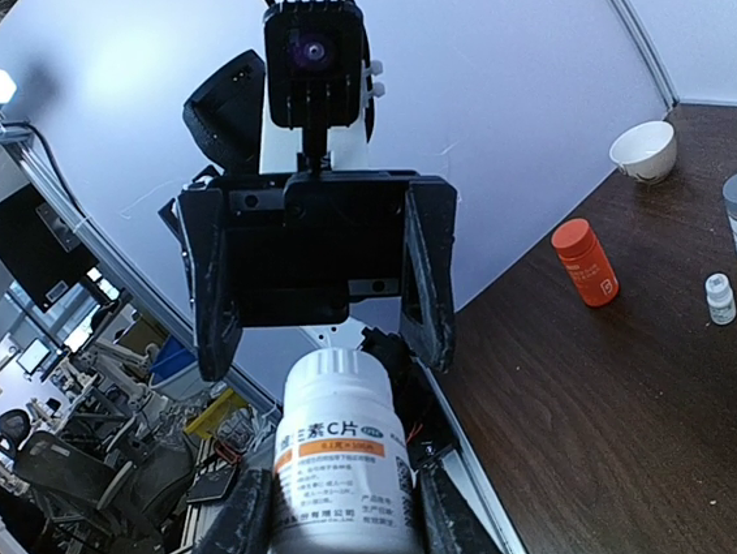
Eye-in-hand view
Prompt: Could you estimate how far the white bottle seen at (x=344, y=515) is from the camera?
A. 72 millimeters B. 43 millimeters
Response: A. 72 millimeters

